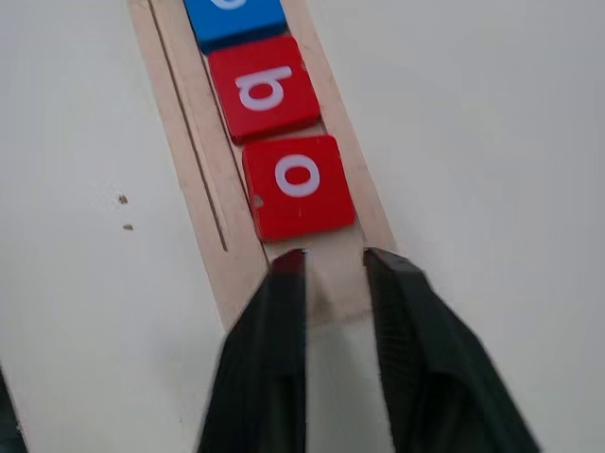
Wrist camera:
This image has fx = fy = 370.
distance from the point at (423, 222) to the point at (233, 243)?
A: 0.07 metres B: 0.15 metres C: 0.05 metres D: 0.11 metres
A
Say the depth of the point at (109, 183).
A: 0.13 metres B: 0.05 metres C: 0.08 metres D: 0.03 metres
A
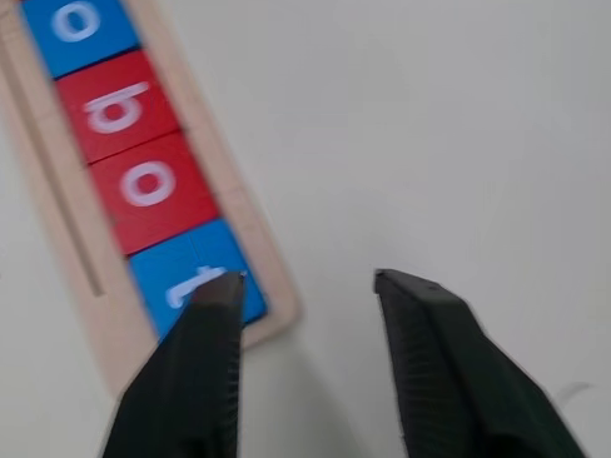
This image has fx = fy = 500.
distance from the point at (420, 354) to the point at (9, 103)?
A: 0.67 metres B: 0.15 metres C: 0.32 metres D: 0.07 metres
B
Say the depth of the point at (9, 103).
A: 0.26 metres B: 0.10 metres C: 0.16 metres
C
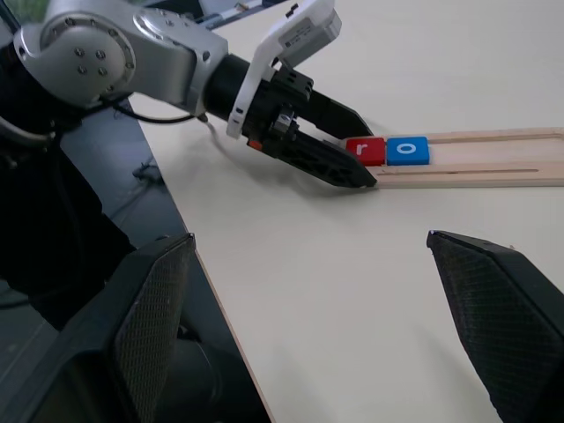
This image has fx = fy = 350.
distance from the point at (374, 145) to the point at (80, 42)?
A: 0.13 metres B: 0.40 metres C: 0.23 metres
C
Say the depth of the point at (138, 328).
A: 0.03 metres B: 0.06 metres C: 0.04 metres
B
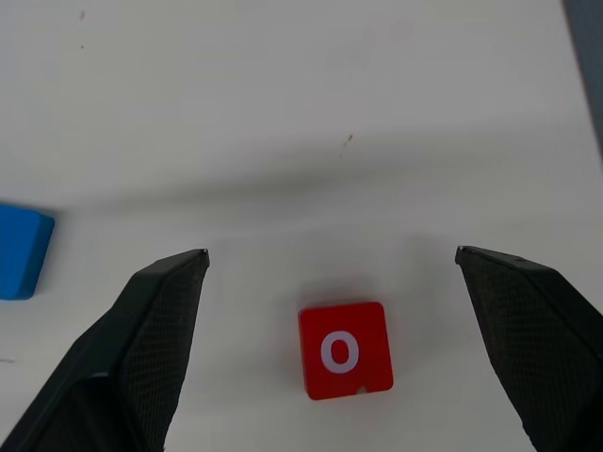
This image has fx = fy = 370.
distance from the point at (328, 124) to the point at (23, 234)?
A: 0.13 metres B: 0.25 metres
A
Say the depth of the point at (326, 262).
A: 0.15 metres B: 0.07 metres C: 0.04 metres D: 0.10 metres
A
